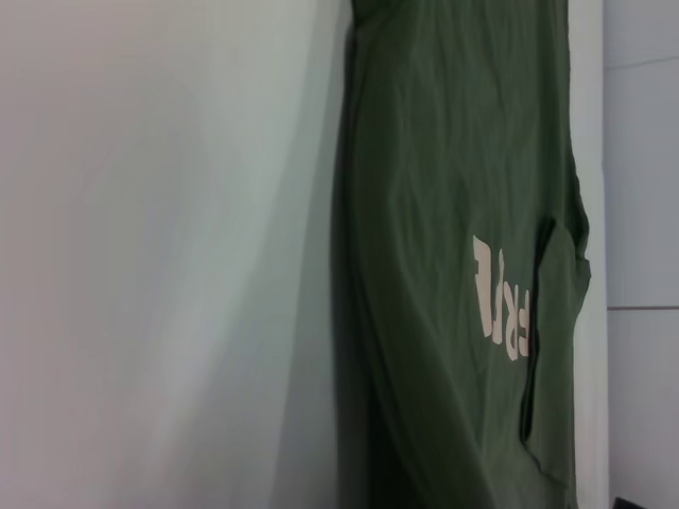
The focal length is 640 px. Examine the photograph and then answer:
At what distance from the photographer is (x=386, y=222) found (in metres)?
0.211

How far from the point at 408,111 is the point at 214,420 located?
144 millimetres

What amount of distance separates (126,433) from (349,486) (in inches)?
4.00

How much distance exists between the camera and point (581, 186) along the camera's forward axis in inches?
28.79

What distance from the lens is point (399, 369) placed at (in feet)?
0.683

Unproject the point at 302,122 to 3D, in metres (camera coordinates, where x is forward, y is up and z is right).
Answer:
(0.196, 0.041, -0.009)

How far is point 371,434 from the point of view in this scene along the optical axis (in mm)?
227

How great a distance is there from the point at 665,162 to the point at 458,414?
85.2 cm

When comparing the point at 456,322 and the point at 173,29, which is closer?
the point at 173,29

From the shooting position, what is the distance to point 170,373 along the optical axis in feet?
0.461

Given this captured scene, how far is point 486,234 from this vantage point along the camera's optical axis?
1.165 ft

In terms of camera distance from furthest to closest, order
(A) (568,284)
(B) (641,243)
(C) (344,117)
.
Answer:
1. (B) (641,243)
2. (A) (568,284)
3. (C) (344,117)

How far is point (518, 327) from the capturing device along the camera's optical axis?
428mm

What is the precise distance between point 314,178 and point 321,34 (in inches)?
1.91

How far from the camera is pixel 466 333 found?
12.48 inches

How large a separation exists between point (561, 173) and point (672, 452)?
1.691 feet

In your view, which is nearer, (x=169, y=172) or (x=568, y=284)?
(x=169, y=172)

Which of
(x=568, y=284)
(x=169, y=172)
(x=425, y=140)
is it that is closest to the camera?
(x=169, y=172)

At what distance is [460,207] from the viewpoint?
313 mm

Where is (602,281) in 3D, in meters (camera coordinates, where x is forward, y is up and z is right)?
(0.867, -0.030, 0.358)

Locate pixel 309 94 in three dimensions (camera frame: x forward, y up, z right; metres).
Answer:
(0.200, 0.051, -0.007)

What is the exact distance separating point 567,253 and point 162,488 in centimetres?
42.9

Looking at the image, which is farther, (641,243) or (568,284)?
(641,243)
